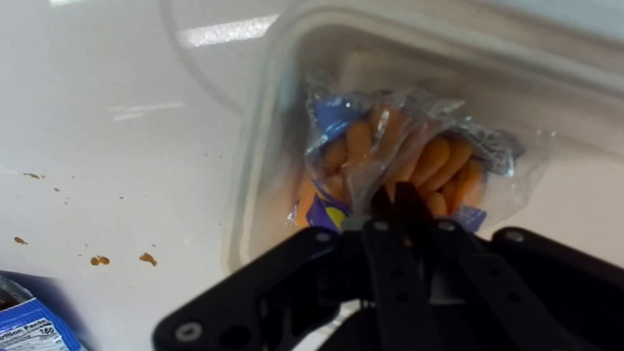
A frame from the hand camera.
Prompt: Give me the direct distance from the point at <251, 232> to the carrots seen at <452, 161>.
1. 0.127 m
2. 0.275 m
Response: 1

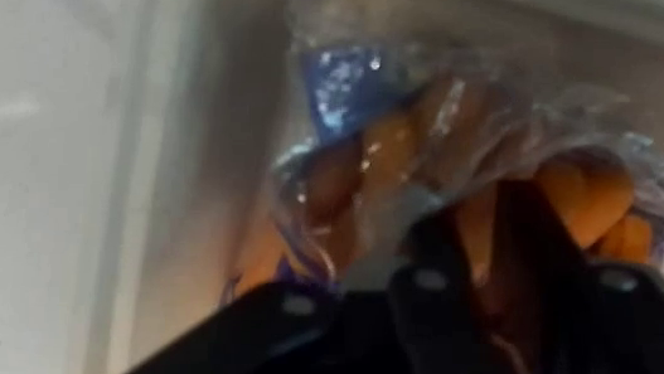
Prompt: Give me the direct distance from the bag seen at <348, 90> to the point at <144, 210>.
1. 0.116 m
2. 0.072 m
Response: 2

